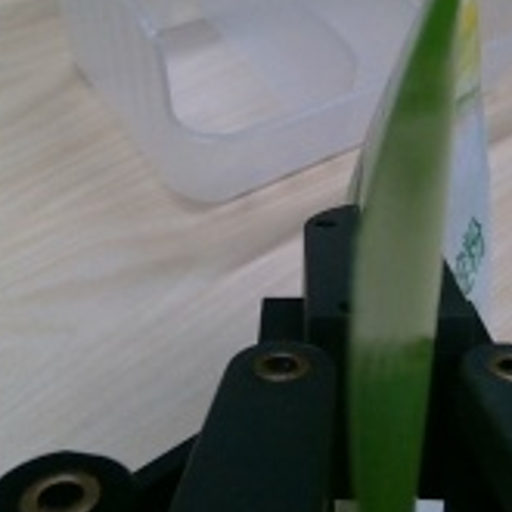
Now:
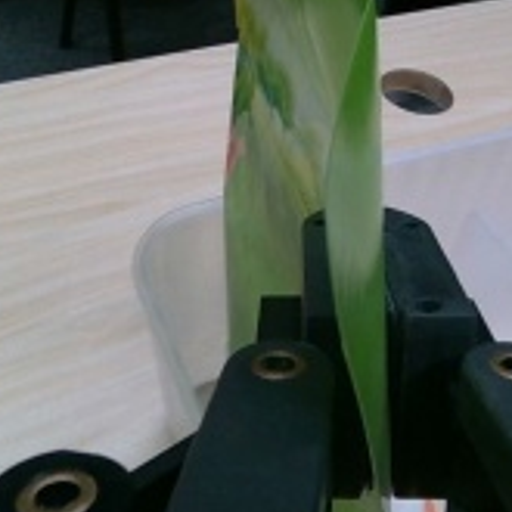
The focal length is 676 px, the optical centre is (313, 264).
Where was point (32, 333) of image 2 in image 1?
out of view
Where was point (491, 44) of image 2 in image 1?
out of view
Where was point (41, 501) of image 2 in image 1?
on the gripper
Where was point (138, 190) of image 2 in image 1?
out of view
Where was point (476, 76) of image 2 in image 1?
out of view
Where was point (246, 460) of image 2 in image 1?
on the gripper
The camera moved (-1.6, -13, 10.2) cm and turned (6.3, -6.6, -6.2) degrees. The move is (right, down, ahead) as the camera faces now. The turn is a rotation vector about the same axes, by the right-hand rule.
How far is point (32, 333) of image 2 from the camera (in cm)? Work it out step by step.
In image 1: out of view, so can't triangulate
Depth by eye ≈ 27.5 cm
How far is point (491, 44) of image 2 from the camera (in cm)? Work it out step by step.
In image 1: out of view, so can't triangulate
Depth by eye ≈ 48.9 cm
